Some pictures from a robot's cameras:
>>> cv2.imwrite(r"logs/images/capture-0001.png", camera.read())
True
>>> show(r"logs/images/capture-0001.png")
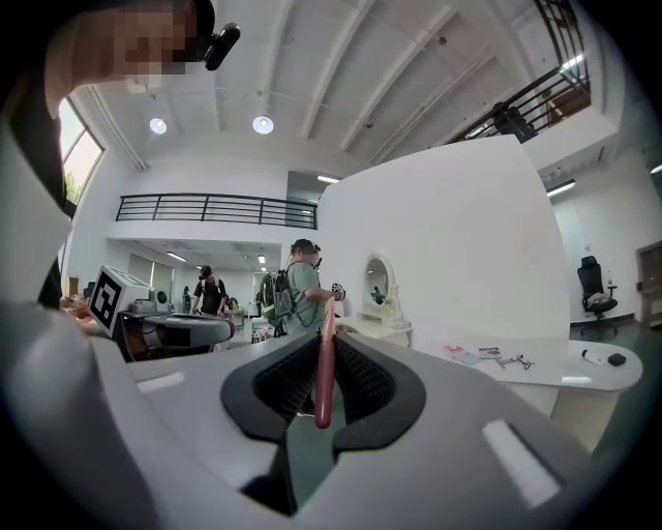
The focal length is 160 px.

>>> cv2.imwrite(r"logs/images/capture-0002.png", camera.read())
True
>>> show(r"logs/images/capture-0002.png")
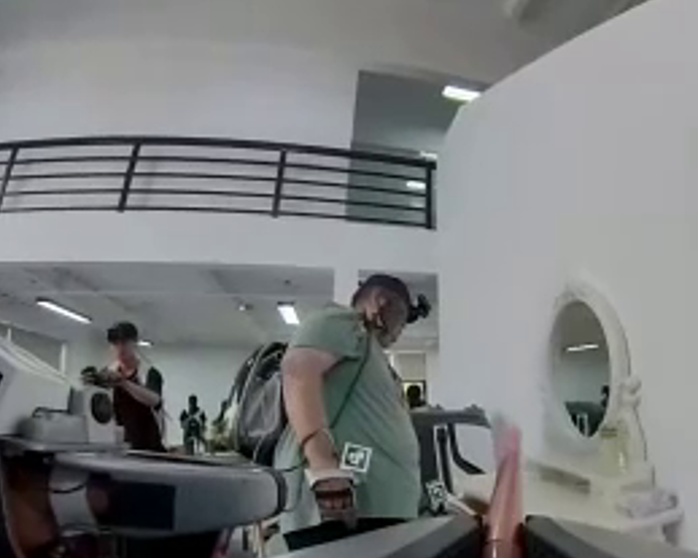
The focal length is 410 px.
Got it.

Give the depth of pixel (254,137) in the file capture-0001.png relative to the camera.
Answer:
around 3.96 metres
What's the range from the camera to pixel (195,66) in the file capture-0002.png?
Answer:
around 4.44 metres
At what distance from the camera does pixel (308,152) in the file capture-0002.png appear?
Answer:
around 4.12 metres
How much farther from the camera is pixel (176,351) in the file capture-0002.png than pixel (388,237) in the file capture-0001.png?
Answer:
5.36 metres
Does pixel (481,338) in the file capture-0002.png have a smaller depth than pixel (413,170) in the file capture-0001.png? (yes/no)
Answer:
no
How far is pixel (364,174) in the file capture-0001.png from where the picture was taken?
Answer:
around 2.16 metres
